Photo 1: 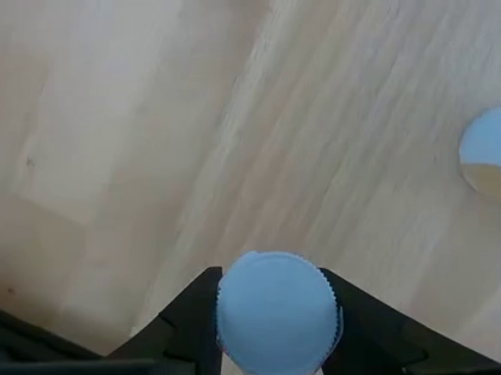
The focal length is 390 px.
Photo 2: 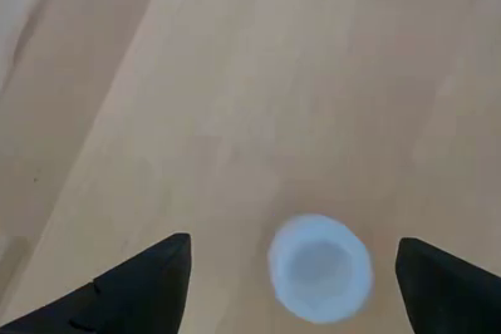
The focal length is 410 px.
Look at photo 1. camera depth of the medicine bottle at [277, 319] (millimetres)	81
